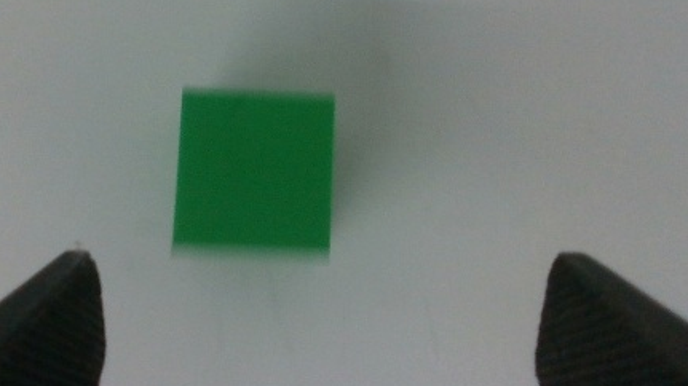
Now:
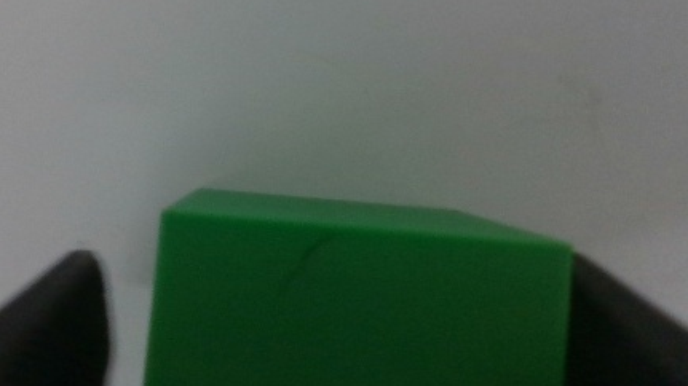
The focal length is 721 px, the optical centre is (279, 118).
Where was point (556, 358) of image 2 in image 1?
on the gripper
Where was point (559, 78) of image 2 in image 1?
[373, 48]
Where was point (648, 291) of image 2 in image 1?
[422, 148]
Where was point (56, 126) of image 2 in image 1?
[133, 78]
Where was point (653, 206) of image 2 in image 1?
[422, 107]
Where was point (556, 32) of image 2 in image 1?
[370, 26]
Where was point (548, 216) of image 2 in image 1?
[370, 114]
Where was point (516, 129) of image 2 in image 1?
[353, 73]
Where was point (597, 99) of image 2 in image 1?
[392, 57]
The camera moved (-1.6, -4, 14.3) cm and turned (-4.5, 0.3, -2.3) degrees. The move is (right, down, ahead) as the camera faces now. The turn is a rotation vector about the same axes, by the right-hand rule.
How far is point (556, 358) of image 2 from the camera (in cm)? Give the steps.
Match in image 1: it moves with the camera, so can't triangulate
Depth by eye: about 9.3 cm
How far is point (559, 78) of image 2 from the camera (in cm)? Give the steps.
Match in image 1: (373, 48)
Lens distortion: small
With the camera's turn undone = (373, 48) rotated by (4.5, -0.3, 2.3) degrees = (374, -6)
Parallax in x = 374 - 559 = -185 px
Pixels from centre = 374 - 279 = 95 px
Depth = (focal length * move right - pixels from centre * move ahead) / parallax = (721 * (-1.6) - 95 * 14.3) / (-185) = (-1153.6 - 1358.5) / (-185) = -2512.1 / (-185) = 13.6 cm
